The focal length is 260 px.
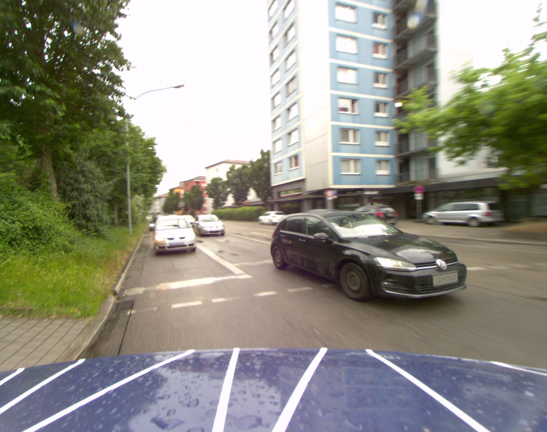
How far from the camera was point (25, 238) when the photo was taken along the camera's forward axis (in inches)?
193

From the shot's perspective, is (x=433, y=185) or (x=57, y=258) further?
(x=433, y=185)

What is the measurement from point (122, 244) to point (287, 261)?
8.12m

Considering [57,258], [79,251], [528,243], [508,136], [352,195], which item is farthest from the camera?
[352,195]

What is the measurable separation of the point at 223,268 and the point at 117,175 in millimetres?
12040

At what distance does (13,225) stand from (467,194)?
30.5 meters

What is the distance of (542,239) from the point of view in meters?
12.2

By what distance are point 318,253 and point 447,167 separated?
969 inches

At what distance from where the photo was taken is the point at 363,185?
25.3 m

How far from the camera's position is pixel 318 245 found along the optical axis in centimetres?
524

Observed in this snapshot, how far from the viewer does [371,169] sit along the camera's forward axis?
25.8 m

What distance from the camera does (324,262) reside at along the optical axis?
16.7 ft

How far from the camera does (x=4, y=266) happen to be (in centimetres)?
426

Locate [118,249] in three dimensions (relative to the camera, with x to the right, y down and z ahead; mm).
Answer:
(-6373, 1349, 9767)

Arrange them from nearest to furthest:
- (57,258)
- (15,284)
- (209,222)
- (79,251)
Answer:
1. (15,284)
2. (57,258)
3. (79,251)
4. (209,222)

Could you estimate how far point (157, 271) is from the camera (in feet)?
24.2

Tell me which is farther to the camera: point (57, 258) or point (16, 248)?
point (57, 258)

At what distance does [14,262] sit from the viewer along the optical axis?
176 inches

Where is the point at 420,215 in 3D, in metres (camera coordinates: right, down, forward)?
(14.49, 0.00, 28.60)

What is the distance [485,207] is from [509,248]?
28.2 ft

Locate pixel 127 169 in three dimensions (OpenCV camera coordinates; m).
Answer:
(-9.70, -3.05, 15.89)

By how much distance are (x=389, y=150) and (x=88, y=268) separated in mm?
27022
